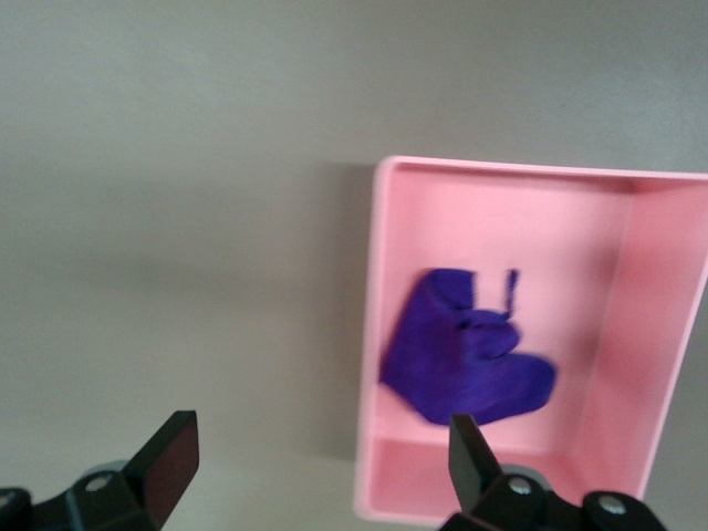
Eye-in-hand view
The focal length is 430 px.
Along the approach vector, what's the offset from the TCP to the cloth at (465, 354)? Roughly 0.219 metres
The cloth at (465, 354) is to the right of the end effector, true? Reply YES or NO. YES
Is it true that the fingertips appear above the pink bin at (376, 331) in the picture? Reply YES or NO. NO
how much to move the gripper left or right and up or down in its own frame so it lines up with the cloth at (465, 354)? Right 0.111 metres; down 0.045 metres
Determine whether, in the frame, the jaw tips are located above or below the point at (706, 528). Above
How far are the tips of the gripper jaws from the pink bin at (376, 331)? Roughly 0.193 metres
